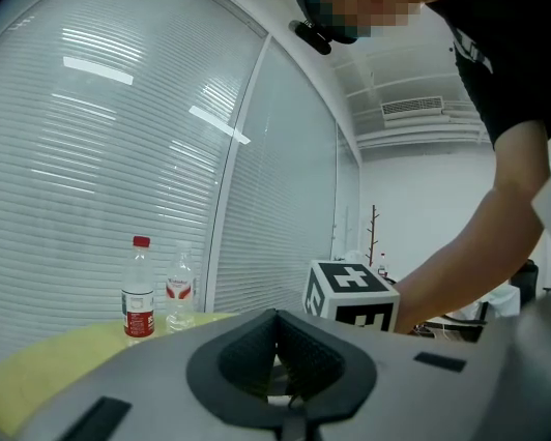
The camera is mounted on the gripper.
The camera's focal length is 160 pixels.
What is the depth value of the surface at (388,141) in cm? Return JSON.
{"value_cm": 200.8}

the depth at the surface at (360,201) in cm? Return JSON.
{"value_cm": 235.7}

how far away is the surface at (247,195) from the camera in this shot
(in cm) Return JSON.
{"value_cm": 66.2}

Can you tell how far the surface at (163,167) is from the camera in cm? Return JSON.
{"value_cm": 42.1}

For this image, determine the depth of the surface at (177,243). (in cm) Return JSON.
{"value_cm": 31.5}

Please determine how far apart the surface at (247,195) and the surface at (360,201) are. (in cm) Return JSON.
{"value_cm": 227.7}

